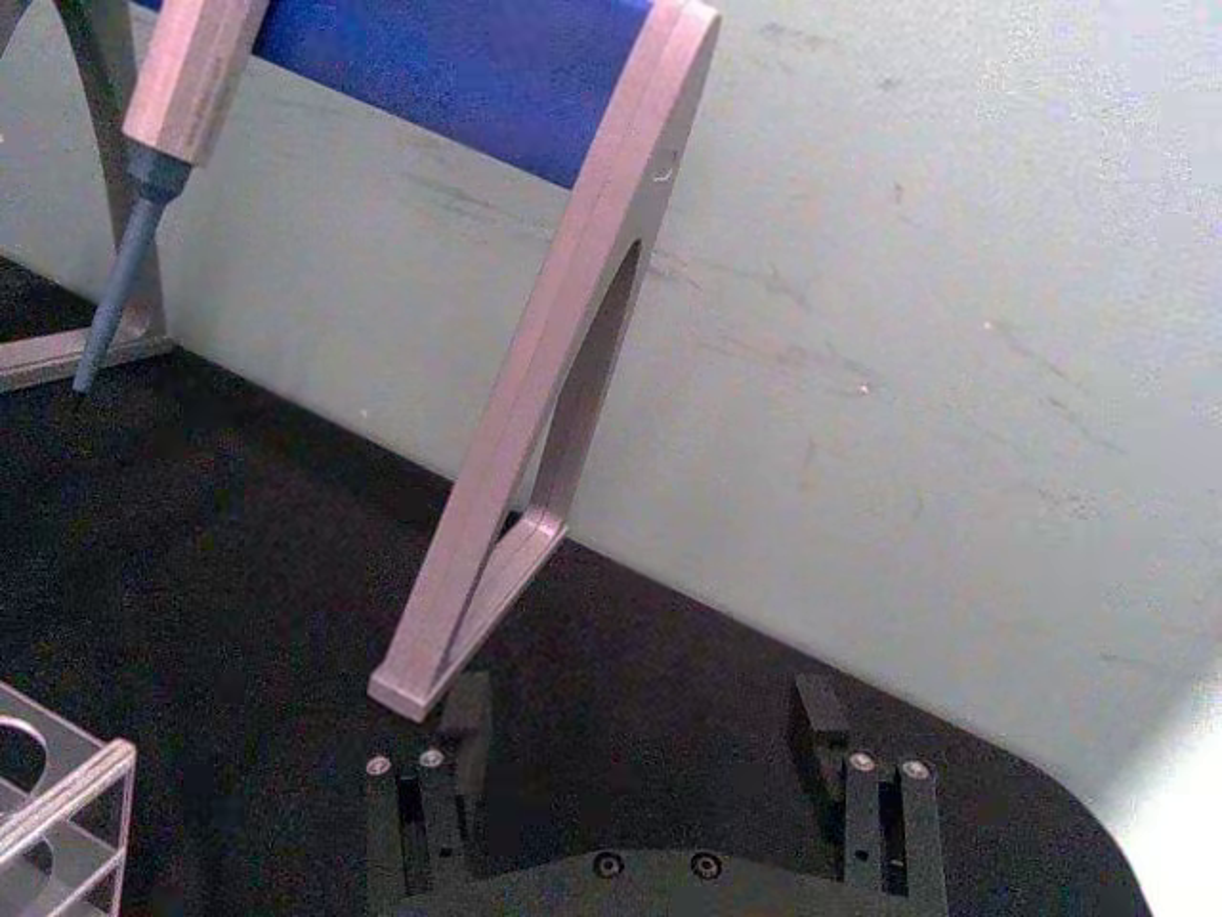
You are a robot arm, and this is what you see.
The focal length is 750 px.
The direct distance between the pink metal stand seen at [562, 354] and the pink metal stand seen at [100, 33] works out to 28.6cm.
